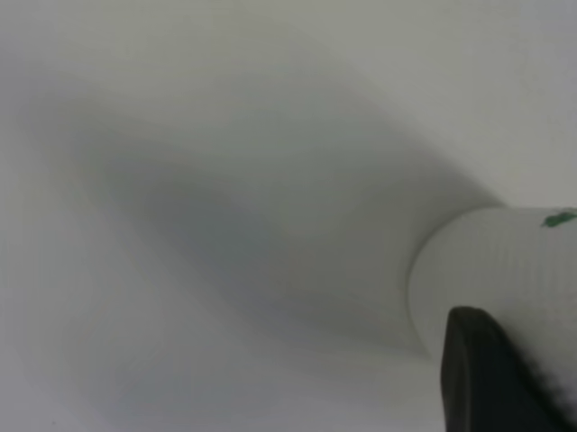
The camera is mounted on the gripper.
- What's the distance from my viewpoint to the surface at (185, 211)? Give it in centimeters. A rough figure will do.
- Around 21 cm.
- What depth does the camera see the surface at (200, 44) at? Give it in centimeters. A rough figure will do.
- 20 cm, roughly.
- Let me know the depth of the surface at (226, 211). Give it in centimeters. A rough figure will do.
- Its depth is about 21 cm.
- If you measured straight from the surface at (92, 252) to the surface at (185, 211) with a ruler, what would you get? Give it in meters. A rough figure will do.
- Estimated: 0.04 m.
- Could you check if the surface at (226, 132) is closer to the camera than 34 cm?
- yes
